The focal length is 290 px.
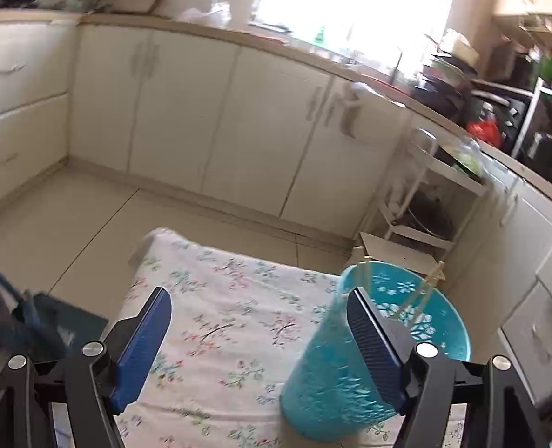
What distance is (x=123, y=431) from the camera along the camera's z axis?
17.5 cm

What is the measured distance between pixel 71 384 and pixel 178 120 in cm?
119.1

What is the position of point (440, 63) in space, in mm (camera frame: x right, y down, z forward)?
(869, -815, 1128)

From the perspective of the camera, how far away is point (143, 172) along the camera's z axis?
121.3 cm

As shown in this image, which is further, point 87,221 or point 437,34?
point 437,34

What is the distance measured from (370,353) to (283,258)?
1131mm

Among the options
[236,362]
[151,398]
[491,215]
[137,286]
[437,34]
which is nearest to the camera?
[151,398]

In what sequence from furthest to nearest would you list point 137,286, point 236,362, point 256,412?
point 137,286 > point 236,362 > point 256,412

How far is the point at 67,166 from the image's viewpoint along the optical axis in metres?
1.186

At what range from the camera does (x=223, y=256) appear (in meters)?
0.429

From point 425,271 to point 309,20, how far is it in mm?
1421

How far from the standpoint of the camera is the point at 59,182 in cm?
107.4

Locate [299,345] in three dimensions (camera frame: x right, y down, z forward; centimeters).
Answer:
(3.1, 15.3, 33.9)

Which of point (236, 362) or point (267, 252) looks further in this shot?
point (267, 252)

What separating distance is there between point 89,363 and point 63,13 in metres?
1.322

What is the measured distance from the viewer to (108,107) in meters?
1.038

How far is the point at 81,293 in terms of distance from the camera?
71.5cm

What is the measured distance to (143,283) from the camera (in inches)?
12.86

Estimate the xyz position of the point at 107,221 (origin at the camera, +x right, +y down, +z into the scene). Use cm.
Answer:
(-67.6, -0.6, 101.3)

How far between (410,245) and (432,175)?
1.065ft

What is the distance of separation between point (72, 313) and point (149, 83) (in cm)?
91.8

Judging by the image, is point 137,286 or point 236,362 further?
point 137,286

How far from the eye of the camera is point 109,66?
3.076 feet
